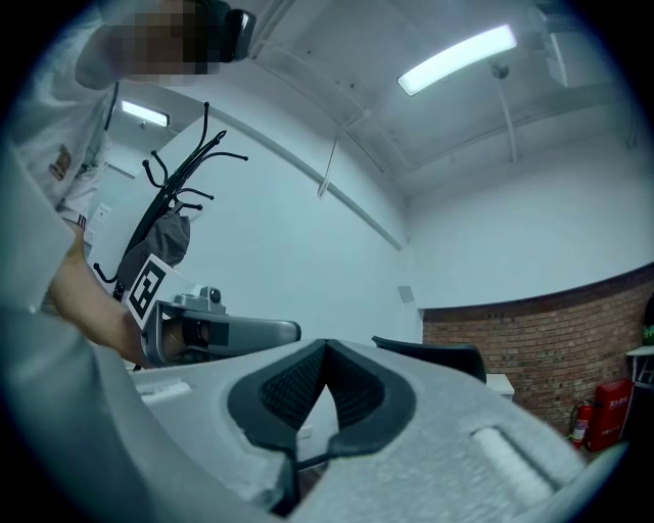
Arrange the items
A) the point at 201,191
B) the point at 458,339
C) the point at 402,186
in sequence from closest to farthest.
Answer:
the point at 201,191
the point at 458,339
the point at 402,186

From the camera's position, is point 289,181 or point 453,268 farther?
point 453,268

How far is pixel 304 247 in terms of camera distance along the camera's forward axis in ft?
3.410

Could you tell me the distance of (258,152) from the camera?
0.936m

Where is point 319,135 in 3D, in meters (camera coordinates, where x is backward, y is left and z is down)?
(-1.350, 0.093, -1.327)

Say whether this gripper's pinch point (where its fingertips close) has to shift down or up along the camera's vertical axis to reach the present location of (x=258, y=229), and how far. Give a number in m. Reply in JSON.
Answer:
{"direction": "up", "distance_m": 0.247}

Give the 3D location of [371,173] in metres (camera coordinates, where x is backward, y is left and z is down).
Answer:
(-1.828, -0.568, -1.169)

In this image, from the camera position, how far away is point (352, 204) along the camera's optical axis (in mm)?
1442

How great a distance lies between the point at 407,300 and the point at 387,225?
961 millimetres

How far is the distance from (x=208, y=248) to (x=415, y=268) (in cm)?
216.4

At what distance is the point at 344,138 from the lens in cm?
164.3

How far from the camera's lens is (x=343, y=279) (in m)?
1.219

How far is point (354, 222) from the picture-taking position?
4.768 ft

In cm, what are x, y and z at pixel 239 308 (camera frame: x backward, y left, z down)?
(-71.3, 45.5, 24.2)

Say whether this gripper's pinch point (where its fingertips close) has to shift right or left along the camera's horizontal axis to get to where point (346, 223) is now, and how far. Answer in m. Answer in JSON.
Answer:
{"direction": "right", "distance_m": 0.178}

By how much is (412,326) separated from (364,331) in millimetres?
770

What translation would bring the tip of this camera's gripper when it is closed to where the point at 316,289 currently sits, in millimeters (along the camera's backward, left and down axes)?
(-927, 74, 135)

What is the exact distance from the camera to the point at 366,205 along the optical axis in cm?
155.9

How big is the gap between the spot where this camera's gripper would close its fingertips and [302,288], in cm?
88.5

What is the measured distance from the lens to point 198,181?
0.670 meters

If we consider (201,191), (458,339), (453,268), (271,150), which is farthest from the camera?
(453,268)

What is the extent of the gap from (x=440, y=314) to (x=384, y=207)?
1483mm

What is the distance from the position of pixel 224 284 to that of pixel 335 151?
161.1 cm

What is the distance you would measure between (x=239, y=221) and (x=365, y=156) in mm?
1883

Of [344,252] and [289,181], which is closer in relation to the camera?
[289,181]

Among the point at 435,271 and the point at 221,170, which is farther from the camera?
the point at 435,271

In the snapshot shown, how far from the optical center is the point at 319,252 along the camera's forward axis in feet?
3.655
